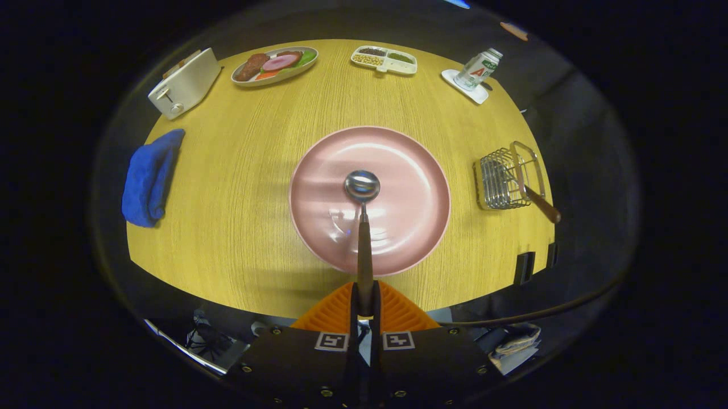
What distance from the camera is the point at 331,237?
21.4cm

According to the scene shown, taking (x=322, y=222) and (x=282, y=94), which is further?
(x=282, y=94)

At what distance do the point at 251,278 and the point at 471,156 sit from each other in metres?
0.425

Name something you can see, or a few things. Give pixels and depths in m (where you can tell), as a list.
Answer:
- wooden-handled utensil (541,204)
- white toaster (183,84)
- divided snack tray (384,59)
- coaster (479,94): 0.342 m
- blue cloth (149,176)
- wire cutlery holder (501,179)

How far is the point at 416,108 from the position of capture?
28.8 centimetres

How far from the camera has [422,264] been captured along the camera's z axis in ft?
0.781

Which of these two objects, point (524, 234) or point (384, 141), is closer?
point (384, 141)

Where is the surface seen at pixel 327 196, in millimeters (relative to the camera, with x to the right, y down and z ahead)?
(-51, -16, 221)

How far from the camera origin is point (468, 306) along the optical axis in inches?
44.76

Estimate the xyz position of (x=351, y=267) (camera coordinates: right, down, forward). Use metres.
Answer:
(-0.020, 0.080, 0.203)

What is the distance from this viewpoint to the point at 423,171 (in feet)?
0.814

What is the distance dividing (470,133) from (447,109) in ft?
0.247

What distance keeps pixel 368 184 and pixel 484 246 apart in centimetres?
23.1

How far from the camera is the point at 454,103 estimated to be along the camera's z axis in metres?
0.317

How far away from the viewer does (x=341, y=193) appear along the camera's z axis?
226 millimetres

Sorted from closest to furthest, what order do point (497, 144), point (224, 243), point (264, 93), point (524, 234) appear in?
1. point (224, 243)
2. point (264, 93)
3. point (524, 234)
4. point (497, 144)

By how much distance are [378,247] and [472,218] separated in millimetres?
168

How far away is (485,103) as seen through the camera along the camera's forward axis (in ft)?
1.141
